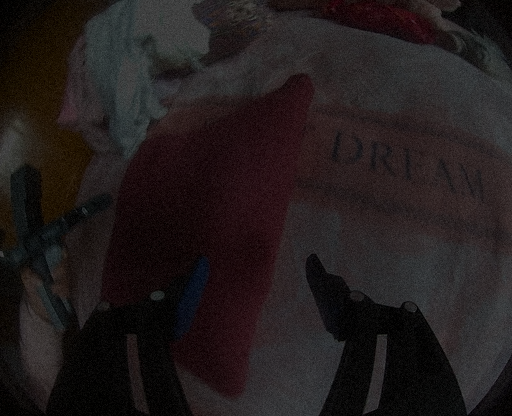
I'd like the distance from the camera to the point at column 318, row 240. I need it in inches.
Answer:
Close to 7.1 in.
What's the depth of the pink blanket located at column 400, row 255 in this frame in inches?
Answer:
5.5 in, roughly.
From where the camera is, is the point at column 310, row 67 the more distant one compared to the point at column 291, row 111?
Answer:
yep
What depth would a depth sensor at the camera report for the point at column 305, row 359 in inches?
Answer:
It's about 5.8 in away.
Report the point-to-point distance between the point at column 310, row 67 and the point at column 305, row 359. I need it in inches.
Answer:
roughly 15.7 in
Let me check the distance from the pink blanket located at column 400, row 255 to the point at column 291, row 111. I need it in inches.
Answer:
I'd say 6.7 in.
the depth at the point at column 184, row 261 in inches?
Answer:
It's about 6.2 in away.
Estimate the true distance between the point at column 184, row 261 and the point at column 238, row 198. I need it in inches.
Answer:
Roughly 2.8 in in a straight line.
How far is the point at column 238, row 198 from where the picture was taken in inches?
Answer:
It's about 6.2 in away.
